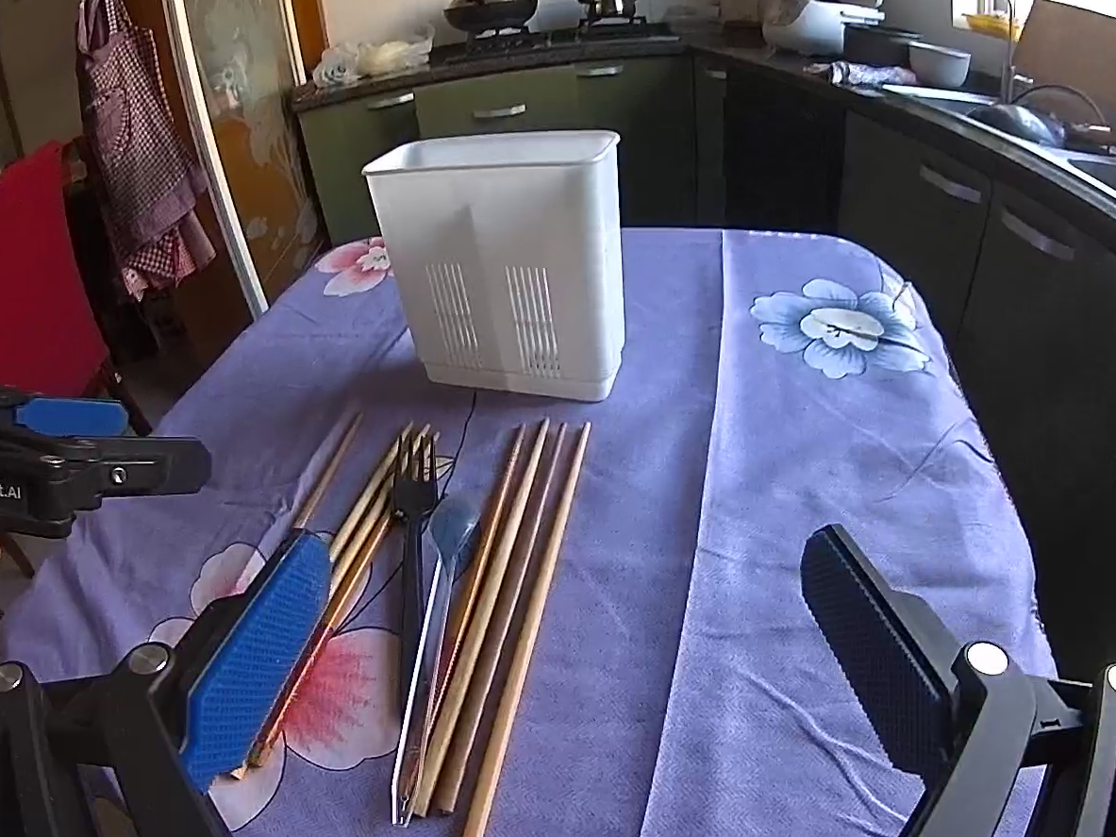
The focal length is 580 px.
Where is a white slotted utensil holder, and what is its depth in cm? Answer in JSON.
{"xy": [511, 269], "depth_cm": 32.2}
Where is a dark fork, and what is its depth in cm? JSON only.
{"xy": [412, 510], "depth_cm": 30.4}
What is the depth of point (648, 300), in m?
0.47
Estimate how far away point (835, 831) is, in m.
0.15
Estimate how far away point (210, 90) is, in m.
1.11
